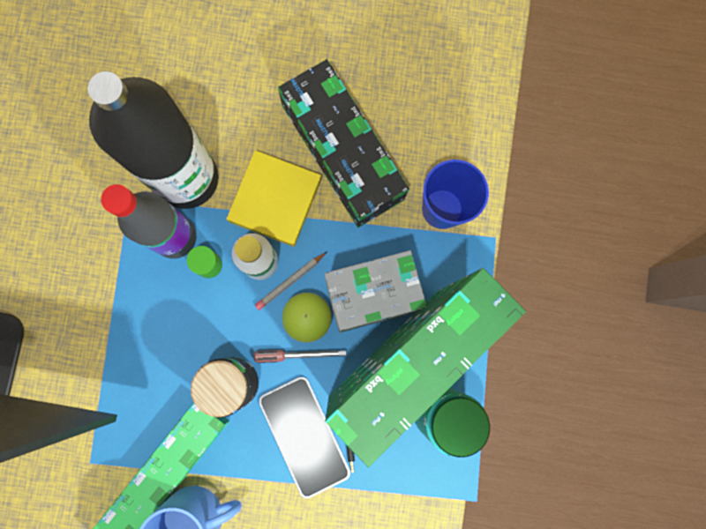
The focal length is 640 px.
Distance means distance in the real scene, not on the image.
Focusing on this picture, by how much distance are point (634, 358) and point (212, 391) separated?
1247 millimetres

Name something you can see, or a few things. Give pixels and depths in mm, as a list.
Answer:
- bottle (151,138): 628 mm
- cup (454,194): 880 mm
- screwdriver (283,355): 837 mm
- box (342,143): 816 mm

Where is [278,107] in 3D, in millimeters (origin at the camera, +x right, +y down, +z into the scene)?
(-104, -220, 893)

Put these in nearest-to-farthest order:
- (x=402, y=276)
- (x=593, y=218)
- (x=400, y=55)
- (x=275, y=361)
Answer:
(x=402, y=276)
(x=275, y=361)
(x=400, y=55)
(x=593, y=218)

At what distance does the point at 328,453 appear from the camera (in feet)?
2.720

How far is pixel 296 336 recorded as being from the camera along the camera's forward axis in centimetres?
80.9

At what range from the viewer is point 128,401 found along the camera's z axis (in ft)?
2.751

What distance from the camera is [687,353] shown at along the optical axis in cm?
162.4

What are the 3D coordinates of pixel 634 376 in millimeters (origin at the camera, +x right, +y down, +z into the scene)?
(708, 281, 1613)

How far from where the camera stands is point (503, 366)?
160.8 centimetres

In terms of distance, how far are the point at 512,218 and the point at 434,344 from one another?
3.736 ft

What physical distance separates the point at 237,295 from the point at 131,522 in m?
0.307

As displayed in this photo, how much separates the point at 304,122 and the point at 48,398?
1.606 ft

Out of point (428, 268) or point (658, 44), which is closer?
point (428, 268)

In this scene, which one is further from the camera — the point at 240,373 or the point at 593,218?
the point at 593,218

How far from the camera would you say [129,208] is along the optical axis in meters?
0.641

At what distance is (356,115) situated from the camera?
0.821 meters

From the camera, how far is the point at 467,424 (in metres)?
0.696
